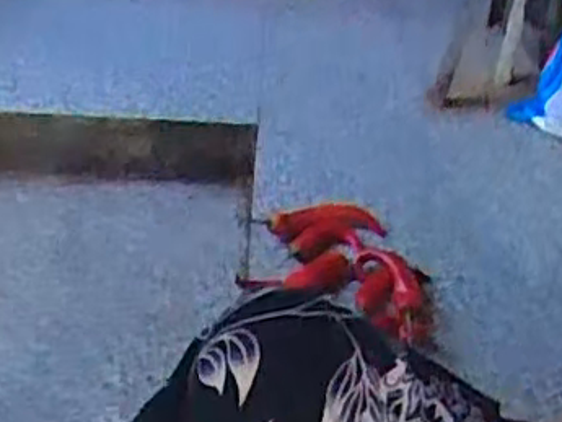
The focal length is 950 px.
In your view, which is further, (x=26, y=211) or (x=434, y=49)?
(x=434, y=49)

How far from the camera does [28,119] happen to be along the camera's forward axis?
4.643ft

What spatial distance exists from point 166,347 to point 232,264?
18.3 cm

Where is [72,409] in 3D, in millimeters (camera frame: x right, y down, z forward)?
(-234, 223, 1059)

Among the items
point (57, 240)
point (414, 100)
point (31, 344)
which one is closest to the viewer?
point (31, 344)

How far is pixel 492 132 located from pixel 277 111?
32.1 cm

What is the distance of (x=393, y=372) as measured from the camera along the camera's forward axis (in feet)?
1.540

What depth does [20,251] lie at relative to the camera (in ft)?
4.235

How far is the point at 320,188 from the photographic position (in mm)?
1264

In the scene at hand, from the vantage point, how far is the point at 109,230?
4.351 feet

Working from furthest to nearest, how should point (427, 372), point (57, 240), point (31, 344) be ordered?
point (57, 240) > point (31, 344) > point (427, 372)

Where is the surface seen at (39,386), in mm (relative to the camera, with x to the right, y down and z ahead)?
(-278, 202, 1086)

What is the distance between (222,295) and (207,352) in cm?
75.1

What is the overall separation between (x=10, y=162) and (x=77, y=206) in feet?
0.451

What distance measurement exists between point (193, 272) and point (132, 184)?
223 millimetres

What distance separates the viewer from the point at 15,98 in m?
1.411

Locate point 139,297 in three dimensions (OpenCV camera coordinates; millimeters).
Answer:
(-183, 111, 1222)

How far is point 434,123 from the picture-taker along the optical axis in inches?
55.66

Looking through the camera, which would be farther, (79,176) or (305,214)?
(79,176)

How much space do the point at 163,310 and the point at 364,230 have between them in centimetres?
27.4

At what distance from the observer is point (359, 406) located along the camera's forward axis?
459 mm

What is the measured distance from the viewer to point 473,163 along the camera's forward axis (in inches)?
52.95

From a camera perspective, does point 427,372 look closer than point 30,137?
Yes
